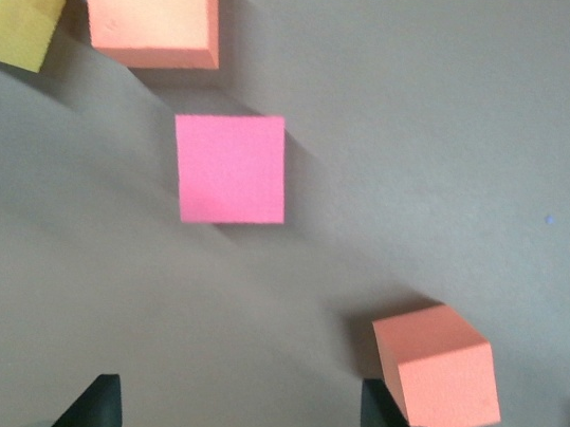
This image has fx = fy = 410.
How far is the orange block at [437, 360] laterally from where the fingertips are? Measure in centimeters. Use a full sentence. Answer: The left-right offset of the orange block at [437, 360] with respect to the end effector is 11.7 centimeters right.
Can you confirm the jaws are lined up with the pink block at [230, 155] to within 5 centimeters? Answer: no
Along the direction of approach, how far does the yellow block at [6, 23] lie ahead of the tips? Measure in centimeters. Use a full sentence. Answer: The approach-axis offset between the TCP and the yellow block at [6, 23] is 7.2 centimeters.
which way in the cam pic up or down so the jaws face the yellow block at [6, 23]
Use a full sentence. Answer: Judging by the wrist camera, the tool tip reaches alignment with the yellow block at [6, 23] by moving up.
